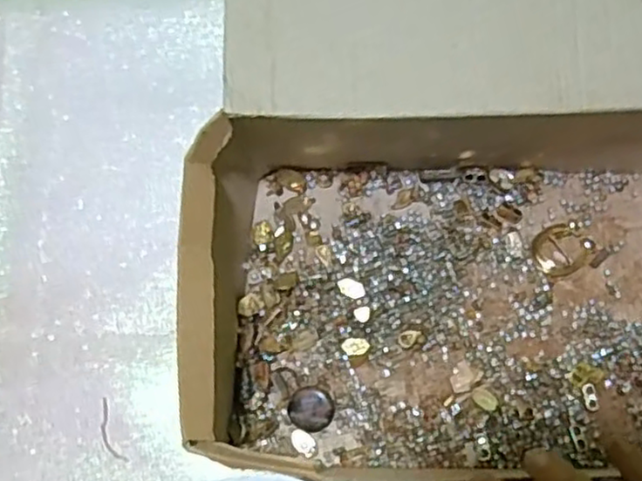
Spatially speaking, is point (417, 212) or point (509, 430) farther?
point (417, 212)

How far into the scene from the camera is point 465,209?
474mm

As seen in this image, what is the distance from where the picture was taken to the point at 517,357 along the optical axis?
1.431 feet

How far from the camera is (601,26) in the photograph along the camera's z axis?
391 millimetres

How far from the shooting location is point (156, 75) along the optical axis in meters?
0.531

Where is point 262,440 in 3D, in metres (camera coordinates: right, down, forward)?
(-0.036, 0.124, 0.426)

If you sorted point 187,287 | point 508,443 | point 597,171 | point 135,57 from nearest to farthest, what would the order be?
1. point 187,287
2. point 508,443
3. point 597,171
4. point 135,57

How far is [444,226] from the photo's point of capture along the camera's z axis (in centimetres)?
47.0

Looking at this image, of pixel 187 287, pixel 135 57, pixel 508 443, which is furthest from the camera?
pixel 135 57

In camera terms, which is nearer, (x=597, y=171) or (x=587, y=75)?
(x=587, y=75)

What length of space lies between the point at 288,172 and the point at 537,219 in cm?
17.4

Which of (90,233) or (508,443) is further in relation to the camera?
(90,233)

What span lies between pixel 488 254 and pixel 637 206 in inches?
4.33

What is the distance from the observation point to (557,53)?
1.283 ft

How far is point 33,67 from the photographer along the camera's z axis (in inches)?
21.25

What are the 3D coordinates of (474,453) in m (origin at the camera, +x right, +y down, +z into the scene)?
(0.092, 0.128, 0.405)

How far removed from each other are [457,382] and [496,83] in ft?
0.600

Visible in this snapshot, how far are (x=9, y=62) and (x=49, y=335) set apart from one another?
0.214m

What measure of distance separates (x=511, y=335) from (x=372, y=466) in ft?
0.403

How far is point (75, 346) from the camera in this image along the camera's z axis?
463 millimetres

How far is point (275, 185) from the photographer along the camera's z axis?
49.1 centimetres

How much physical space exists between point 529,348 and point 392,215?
128 millimetres

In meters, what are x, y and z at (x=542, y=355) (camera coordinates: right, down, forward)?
(0.143, 0.074, 0.435)
